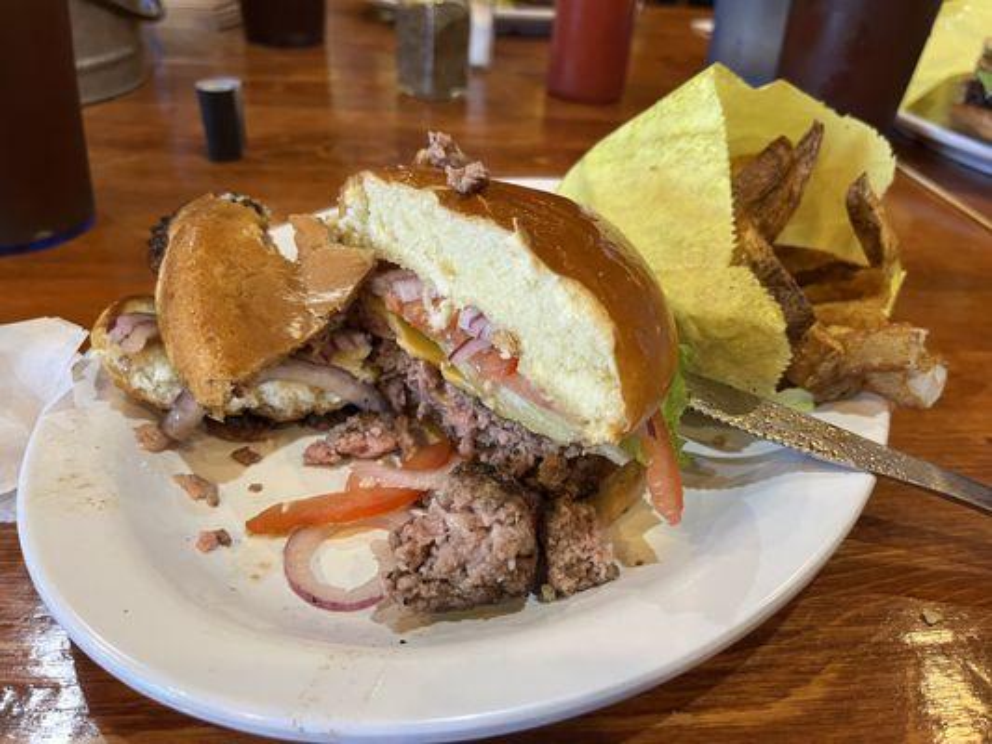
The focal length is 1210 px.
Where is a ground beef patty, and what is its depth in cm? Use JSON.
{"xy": [486, 428], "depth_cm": 39.8}
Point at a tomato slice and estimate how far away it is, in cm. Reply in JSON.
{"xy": [348, 499], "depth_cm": 38.4}
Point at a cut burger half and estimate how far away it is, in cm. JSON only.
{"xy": [516, 328], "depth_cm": 37.6}
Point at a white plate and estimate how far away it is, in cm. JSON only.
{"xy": [361, 659], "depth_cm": 30.8}
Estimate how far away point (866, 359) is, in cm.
40.3
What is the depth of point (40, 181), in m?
0.51
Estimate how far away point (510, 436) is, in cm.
39.0
